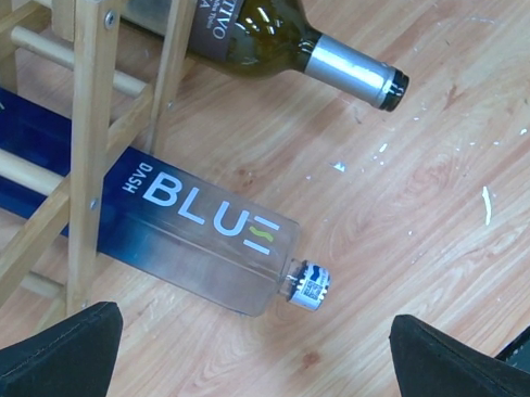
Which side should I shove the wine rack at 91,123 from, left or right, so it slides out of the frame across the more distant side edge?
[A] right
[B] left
B
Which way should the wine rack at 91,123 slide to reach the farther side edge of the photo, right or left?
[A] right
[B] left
A
